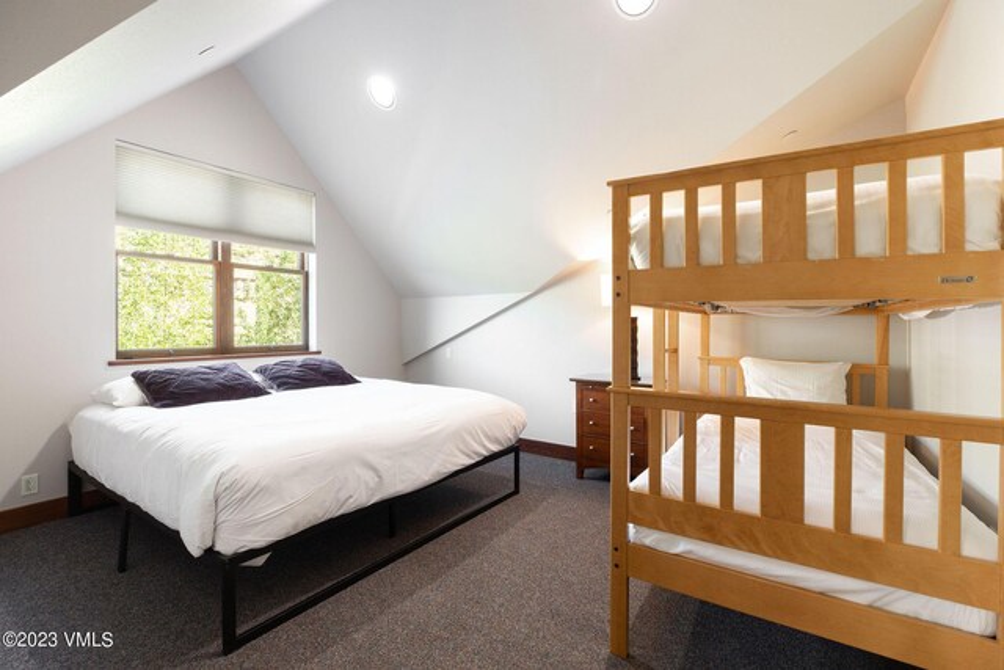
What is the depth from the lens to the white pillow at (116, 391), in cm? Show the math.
Edges: (92, 395), (145, 395)
True size across the view ≈ 31.7 cm
Apparent size = 145 - 92 = 53 px
Focal length ≈ 450 px
Depth = focal length · true size / apparent size = 450 · 31.7 / 53 = 269.2 cm
